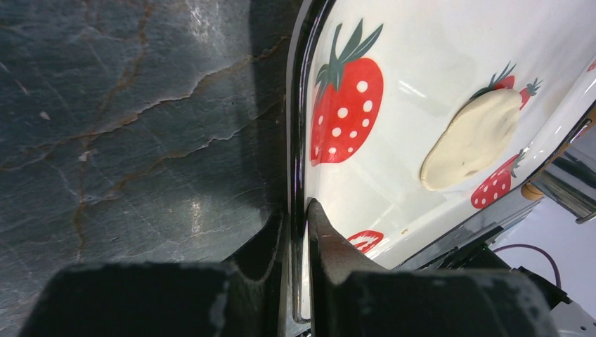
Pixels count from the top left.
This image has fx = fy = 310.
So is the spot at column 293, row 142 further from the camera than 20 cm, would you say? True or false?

false

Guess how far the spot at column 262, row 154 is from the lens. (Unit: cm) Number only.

12.0

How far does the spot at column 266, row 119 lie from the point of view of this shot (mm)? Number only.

109

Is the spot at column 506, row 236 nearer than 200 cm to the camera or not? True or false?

true

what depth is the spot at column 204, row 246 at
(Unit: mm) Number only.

137

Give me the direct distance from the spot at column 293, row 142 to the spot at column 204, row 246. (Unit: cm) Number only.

6.5

